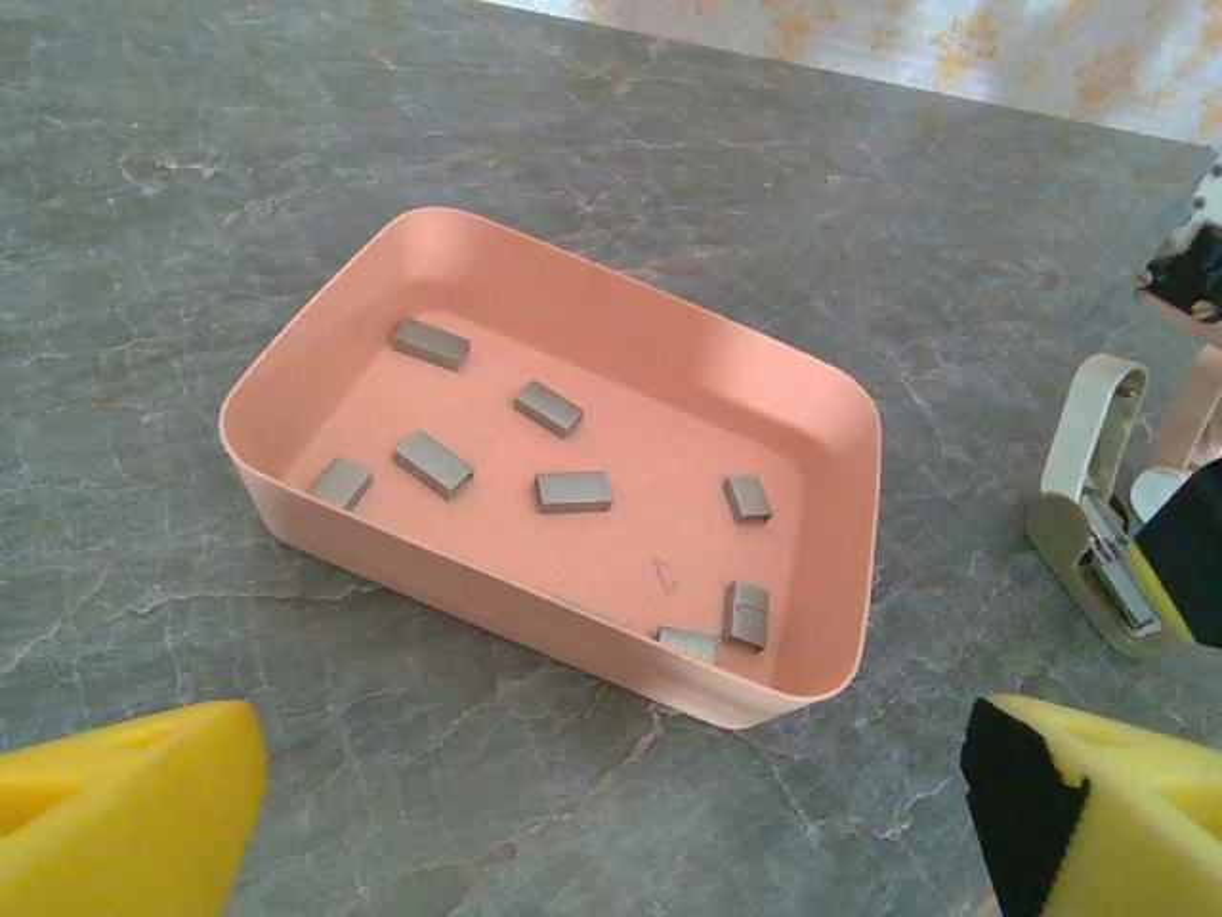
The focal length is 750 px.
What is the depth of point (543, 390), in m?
0.28
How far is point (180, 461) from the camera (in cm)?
22.9
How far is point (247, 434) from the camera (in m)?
0.20
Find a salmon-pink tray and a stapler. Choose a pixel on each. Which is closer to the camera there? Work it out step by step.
Salmon-pink tray: at (480, 574), depth ≈ 18.4 cm
Stapler: at (1098, 507), depth ≈ 29.0 cm
Comparison: 18.4 < 29.0
Closer to the camera: salmon-pink tray
